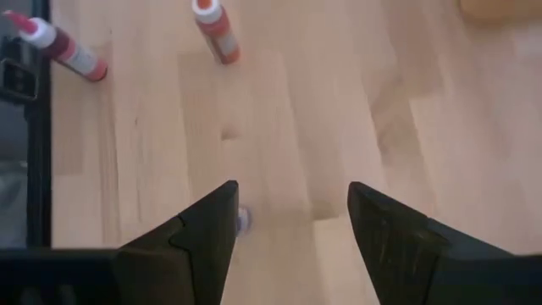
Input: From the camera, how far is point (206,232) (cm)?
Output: Approximately 7.0cm
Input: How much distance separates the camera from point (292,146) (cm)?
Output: Approximately 34.1cm
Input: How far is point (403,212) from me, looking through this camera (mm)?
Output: Approximately 76mm
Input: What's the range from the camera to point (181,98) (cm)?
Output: Approximately 36.9cm
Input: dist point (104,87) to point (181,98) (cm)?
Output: Approximately 11.7cm
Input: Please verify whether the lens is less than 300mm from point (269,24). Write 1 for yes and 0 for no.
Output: 0
